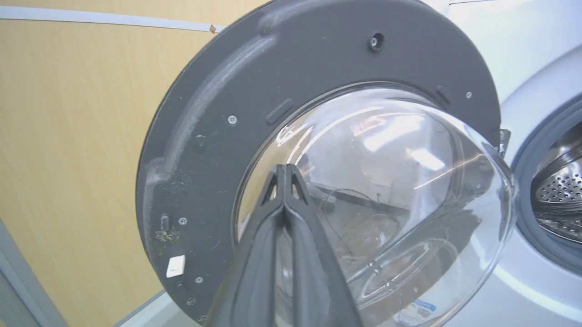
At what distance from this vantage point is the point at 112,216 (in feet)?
1.63

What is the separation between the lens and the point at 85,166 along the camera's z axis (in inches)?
17.12

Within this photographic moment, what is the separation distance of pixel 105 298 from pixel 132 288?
0.195 feet

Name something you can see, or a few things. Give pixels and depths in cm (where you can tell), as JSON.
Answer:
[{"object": "wood-coloured wall", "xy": [68, 136], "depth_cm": 39.9}, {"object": "glass bowl", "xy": [386, 190]}]

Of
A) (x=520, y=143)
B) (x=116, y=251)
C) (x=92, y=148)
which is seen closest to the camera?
(x=520, y=143)

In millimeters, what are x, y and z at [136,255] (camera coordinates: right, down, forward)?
(-386, 250, 558)

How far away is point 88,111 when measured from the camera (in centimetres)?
41.1

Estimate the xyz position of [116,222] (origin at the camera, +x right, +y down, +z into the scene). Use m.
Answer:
(-0.396, 0.149, 0.506)

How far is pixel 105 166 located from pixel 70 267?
23.2 centimetres

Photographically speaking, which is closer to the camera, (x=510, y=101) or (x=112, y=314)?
(x=510, y=101)

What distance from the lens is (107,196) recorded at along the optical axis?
0.48m

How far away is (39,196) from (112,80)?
0.831ft

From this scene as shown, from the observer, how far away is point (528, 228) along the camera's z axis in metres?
0.35

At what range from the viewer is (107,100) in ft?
1.41

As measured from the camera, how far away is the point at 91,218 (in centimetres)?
46.6

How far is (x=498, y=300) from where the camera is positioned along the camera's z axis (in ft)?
1.29

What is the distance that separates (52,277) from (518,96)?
0.89m

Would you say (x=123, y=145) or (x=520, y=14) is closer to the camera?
(x=520, y=14)
